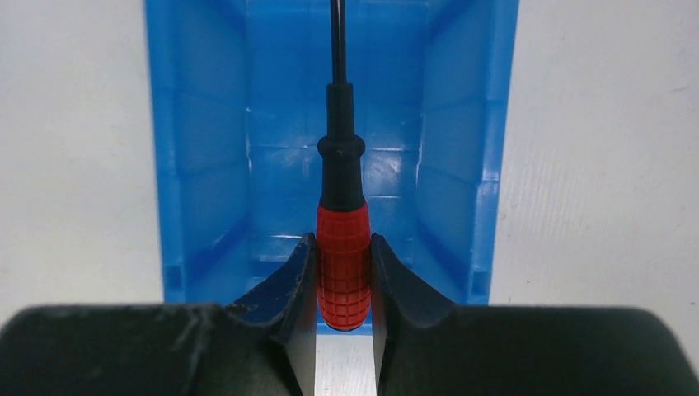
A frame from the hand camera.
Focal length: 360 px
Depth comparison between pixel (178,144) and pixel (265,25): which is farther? pixel (265,25)
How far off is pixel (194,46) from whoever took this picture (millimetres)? 167
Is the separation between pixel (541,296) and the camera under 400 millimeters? yes
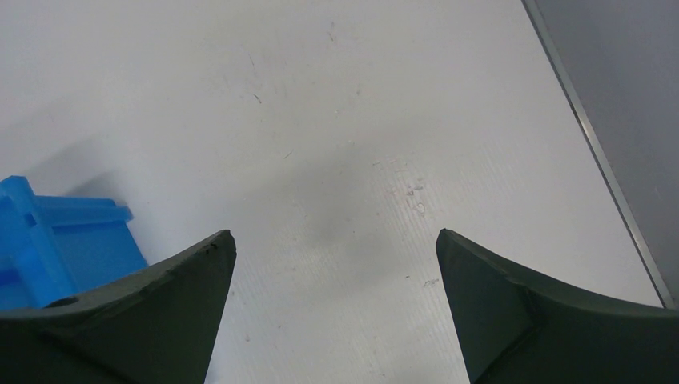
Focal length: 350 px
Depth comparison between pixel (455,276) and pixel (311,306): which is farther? pixel (311,306)
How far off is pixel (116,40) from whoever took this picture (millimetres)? 376
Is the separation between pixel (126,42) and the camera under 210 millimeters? no
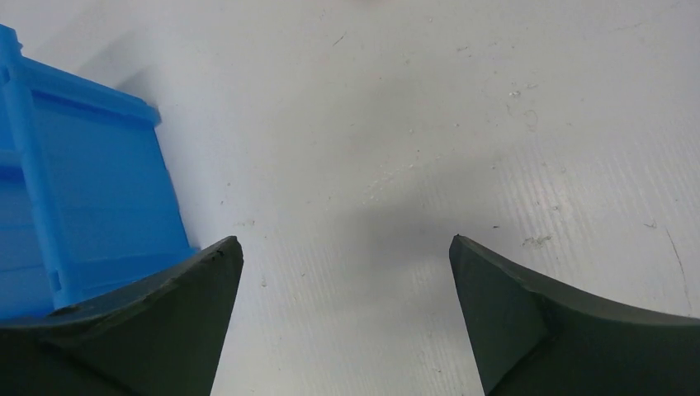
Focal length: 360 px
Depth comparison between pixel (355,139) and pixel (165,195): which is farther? pixel (165,195)
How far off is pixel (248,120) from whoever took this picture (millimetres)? 292
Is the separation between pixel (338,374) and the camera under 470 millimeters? yes
